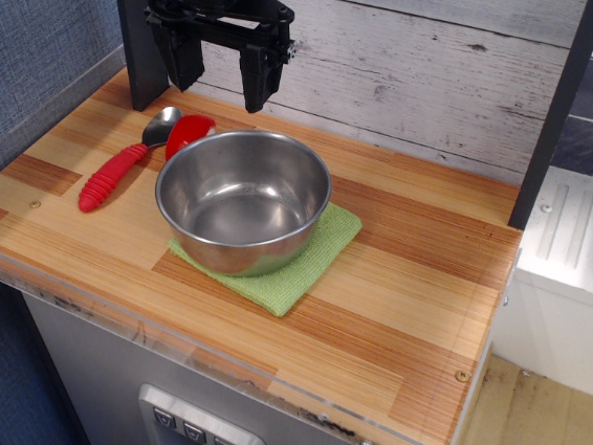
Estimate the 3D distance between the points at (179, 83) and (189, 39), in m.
0.028
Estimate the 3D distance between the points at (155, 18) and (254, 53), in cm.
6.9
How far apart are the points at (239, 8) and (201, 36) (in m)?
0.038
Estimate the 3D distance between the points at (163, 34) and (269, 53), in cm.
6.8
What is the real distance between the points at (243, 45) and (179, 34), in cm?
5.2
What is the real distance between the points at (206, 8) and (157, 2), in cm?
4.5
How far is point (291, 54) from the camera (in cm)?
36.0
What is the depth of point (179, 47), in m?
0.393
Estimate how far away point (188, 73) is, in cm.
41.1
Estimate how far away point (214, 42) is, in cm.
37.7
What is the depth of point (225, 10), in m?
0.350
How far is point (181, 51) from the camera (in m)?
0.397
